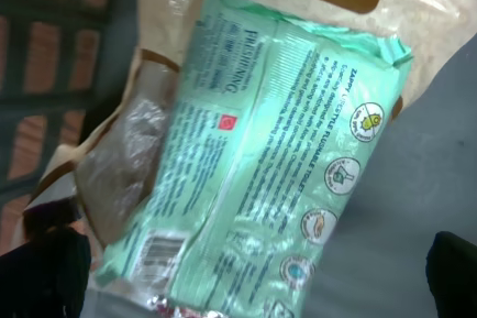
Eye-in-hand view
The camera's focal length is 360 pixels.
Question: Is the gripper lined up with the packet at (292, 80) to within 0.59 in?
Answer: No

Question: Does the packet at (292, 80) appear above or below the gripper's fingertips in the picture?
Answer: Above

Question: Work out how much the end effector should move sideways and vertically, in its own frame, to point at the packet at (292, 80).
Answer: 0.5 in to the right and 1.4 in up

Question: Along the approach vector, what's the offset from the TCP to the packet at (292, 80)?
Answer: Roughly 1.3 in

